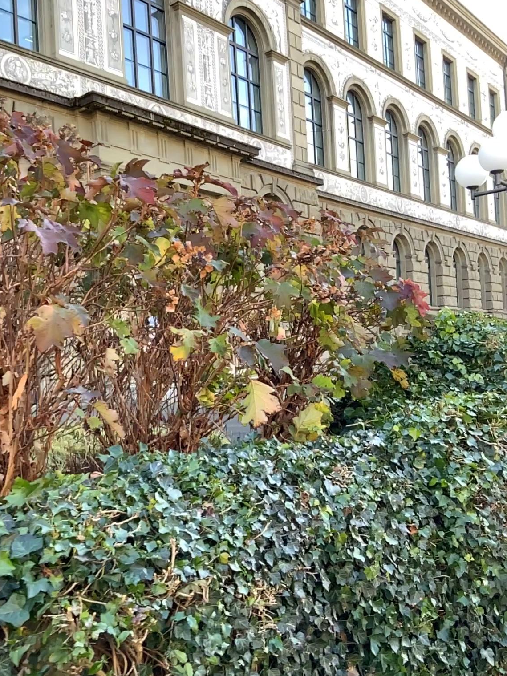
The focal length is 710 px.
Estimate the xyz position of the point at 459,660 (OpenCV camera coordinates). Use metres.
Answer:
(0.91, 1.43, 3.09)

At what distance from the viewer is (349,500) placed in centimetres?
277

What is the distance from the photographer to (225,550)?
6.99ft

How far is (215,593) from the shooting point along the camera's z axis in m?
2.00

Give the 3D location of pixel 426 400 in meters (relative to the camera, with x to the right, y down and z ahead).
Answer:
(0.94, 0.34, 3.84)

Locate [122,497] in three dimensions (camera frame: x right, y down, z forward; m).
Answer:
(-0.39, 0.47, 2.12)

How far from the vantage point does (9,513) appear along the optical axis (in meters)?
1.97

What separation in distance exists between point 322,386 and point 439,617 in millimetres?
1153

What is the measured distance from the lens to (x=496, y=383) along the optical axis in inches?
167

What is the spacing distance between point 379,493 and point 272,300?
3.21 ft

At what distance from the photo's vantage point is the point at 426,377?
432 centimetres

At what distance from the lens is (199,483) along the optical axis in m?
2.39

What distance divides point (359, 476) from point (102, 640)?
150 centimetres

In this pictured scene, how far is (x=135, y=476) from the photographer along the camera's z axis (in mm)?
2285

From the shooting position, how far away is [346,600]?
254cm
